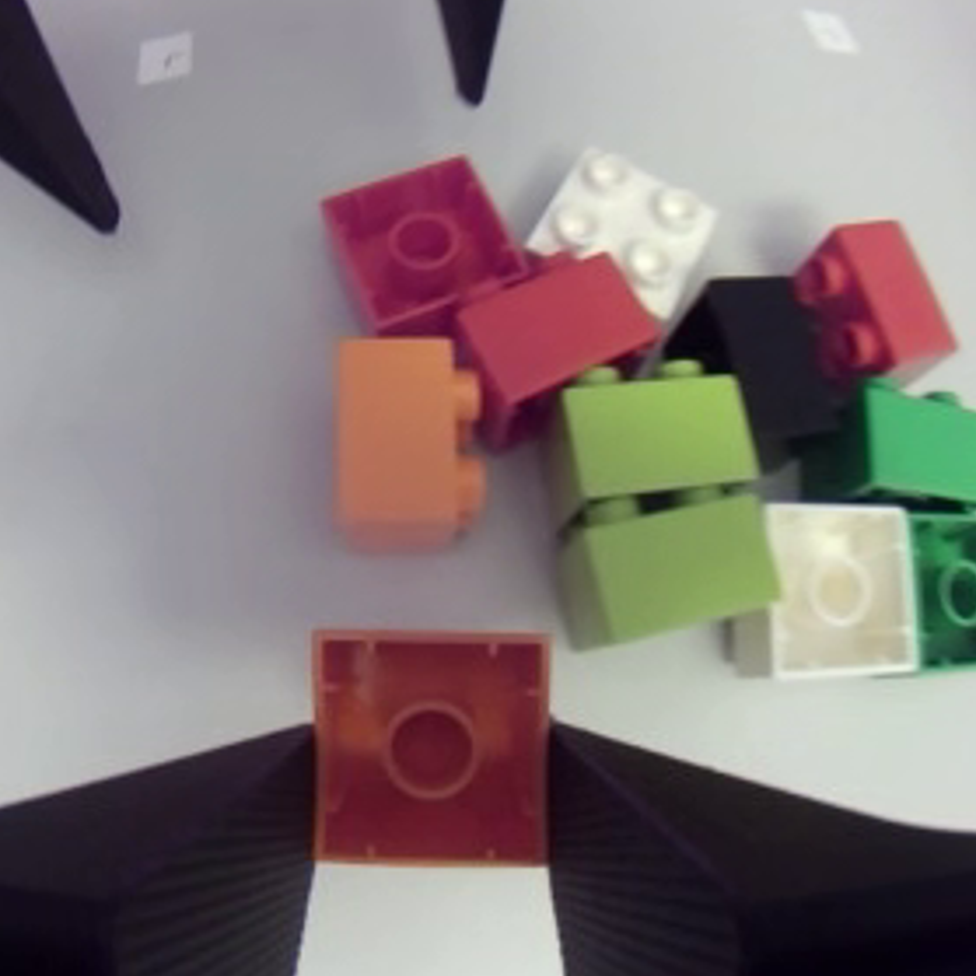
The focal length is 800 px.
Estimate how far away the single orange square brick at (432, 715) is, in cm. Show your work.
Real size: about 3.0 cm
Opposite edges: (432, 634), (432, 862)
Size in the image = 862 - 634 = 228 px
Distance = focal length * real size / size in the image = 800 * 3.0 / 228 = 10.5 cm
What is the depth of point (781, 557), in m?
0.135
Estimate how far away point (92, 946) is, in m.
0.037
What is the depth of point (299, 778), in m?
0.091
